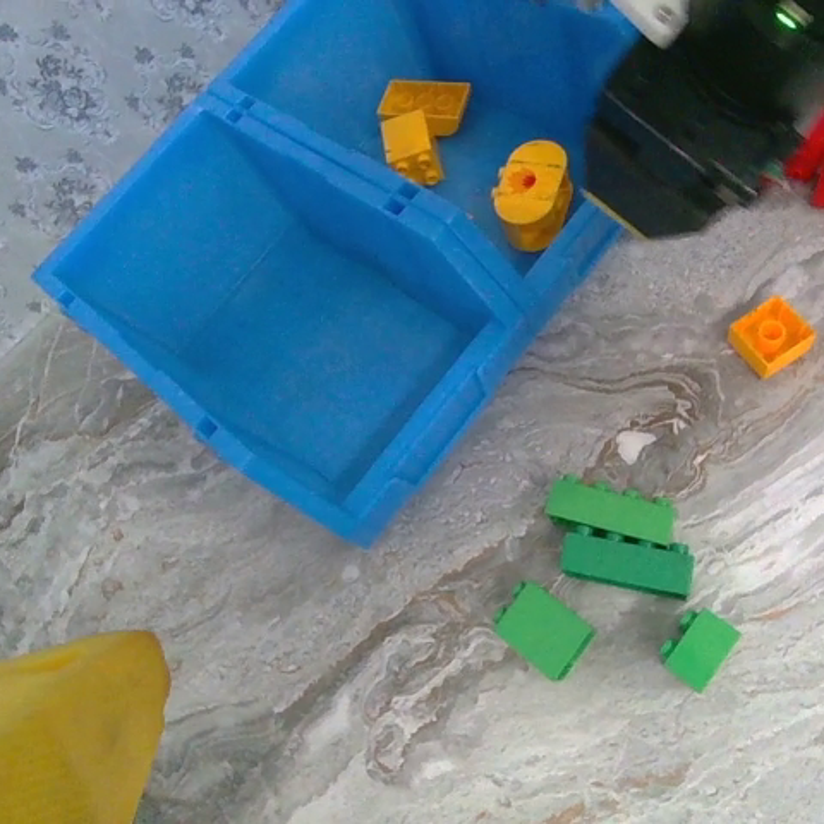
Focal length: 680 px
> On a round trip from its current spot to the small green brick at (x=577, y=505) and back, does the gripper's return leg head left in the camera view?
yes
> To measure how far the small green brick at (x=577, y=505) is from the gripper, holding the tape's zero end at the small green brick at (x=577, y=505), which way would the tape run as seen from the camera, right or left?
left
